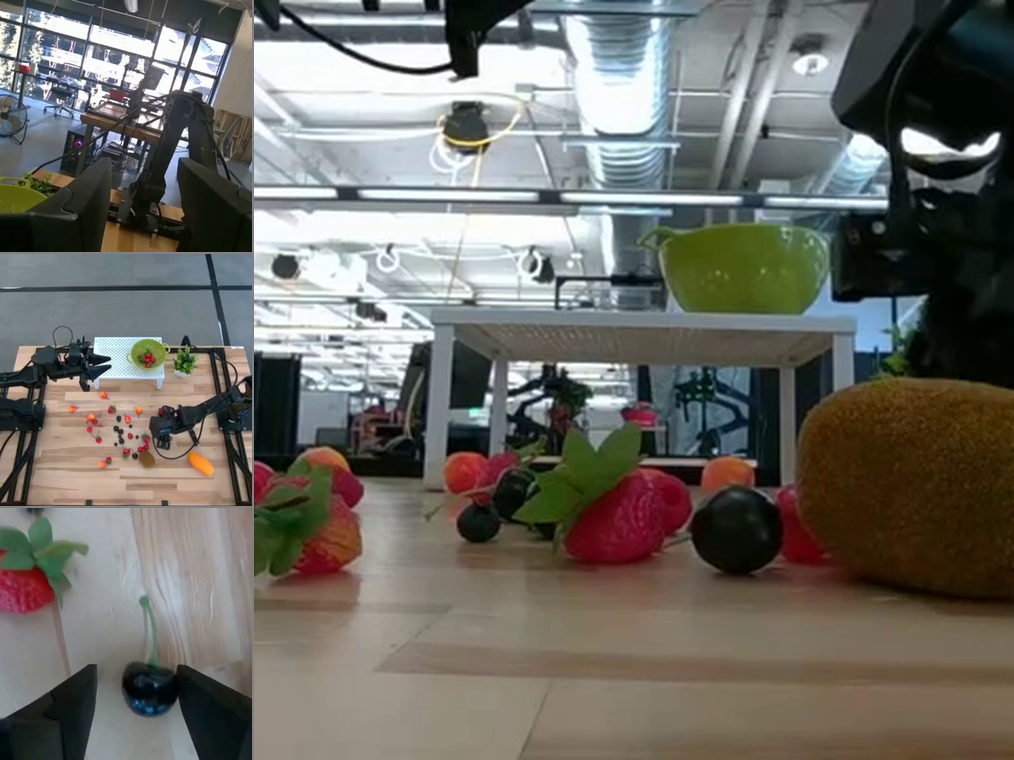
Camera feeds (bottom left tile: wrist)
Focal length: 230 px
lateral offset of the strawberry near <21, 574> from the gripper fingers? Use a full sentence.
To line the gripper up with the strawberry near <21, 574>, it needs to move 1.8 inches left.
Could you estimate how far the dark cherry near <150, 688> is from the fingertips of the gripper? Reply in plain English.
Distance from the fingertips to the dark cherry near <150, 688>: 0.5 inches.
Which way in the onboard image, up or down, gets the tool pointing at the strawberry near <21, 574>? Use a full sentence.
For pointing at the strawberry near <21, 574>, the required shift in the wrist image is up.
